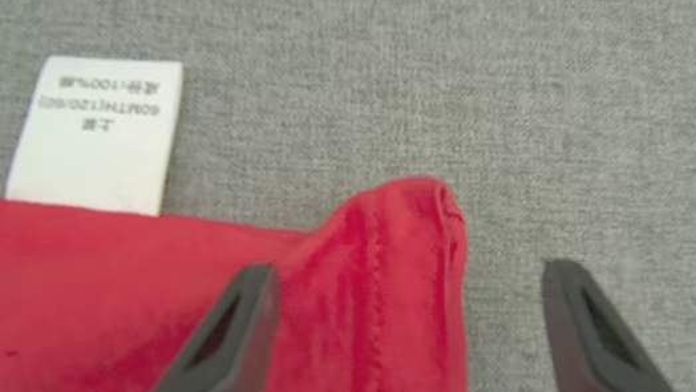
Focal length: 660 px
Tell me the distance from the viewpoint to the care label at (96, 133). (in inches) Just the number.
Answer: 4.9
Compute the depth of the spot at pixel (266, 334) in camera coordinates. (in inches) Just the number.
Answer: 3.8
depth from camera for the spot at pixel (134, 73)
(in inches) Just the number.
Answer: 5.1
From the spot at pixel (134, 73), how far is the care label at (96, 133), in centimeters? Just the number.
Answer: 1.4
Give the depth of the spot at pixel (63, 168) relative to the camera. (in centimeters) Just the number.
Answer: 12.1
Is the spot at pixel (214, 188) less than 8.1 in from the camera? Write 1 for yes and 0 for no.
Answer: 1
